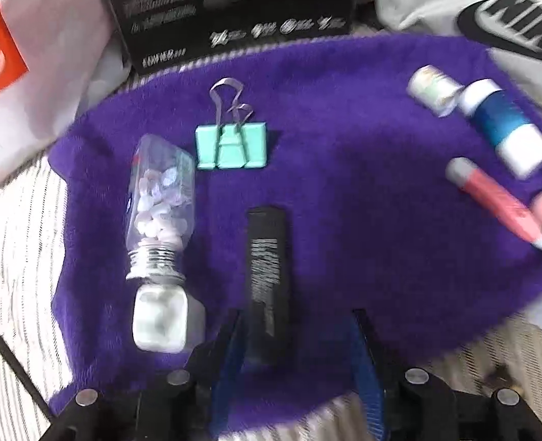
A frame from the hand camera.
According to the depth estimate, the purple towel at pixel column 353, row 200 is 6.9 in from the camera.
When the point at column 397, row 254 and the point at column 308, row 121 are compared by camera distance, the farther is the point at column 308, row 121.
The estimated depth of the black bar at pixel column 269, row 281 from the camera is 5.8 in.
